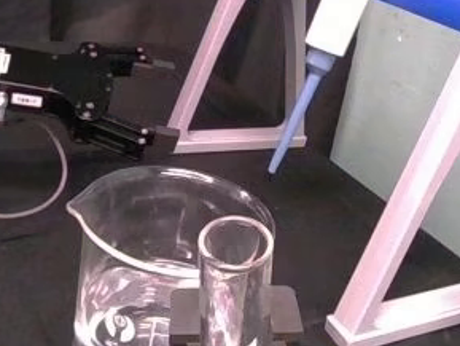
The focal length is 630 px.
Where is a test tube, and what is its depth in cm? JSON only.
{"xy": [234, 244], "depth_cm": 14.0}
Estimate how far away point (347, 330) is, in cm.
40.0
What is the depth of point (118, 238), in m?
0.325
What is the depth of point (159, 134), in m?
0.454
